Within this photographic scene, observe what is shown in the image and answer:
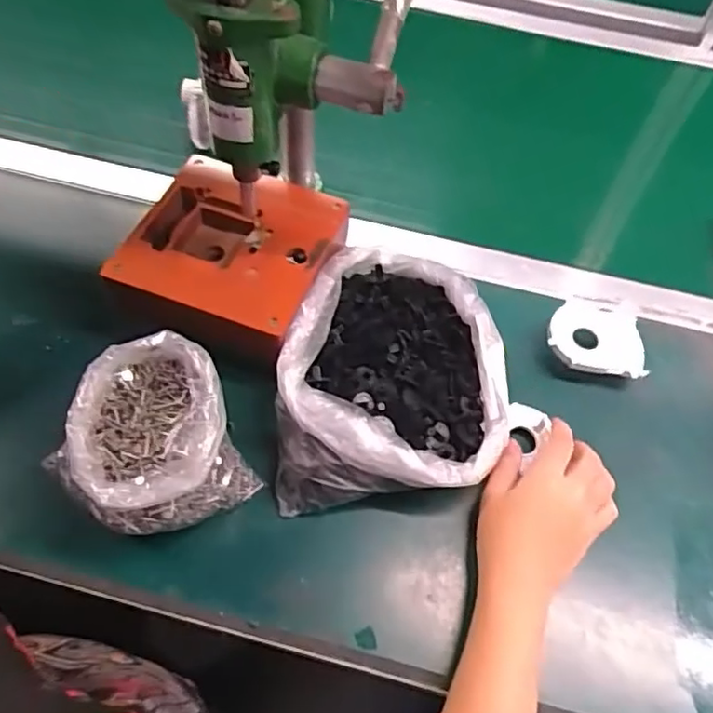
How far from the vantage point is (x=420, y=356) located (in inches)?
19.17

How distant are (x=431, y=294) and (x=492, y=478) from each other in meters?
0.152

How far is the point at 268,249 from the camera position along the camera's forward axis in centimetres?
50.7

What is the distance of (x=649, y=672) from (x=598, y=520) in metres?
0.103

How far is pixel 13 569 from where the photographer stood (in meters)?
0.418

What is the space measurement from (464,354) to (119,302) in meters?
0.302

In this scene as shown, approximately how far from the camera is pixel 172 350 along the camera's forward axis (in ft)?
1.421

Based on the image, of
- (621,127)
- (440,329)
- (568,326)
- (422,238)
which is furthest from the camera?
(621,127)

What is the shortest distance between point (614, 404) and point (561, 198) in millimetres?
679

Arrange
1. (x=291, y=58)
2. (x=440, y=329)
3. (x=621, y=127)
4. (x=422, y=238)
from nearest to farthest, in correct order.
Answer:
(x=291, y=58), (x=440, y=329), (x=422, y=238), (x=621, y=127)

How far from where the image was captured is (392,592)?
43.7 cm

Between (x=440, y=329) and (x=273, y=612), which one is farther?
(x=440, y=329)

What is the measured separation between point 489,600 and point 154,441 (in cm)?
24.9

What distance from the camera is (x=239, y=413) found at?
498 millimetres

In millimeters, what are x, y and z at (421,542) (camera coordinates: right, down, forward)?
(47, 134, 453)

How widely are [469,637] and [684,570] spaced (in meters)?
0.177

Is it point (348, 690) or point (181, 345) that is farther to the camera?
point (348, 690)

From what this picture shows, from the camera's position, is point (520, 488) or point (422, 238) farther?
point (422, 238)

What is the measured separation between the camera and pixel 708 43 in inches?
32.14

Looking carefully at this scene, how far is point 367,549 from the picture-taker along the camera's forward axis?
0.453 meters

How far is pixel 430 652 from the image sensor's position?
1.360 ft

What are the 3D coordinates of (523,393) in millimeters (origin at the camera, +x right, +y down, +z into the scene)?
(149, 33, 558)

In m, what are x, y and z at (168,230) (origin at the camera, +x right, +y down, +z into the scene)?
(-0.159, -0.106, 0.528)
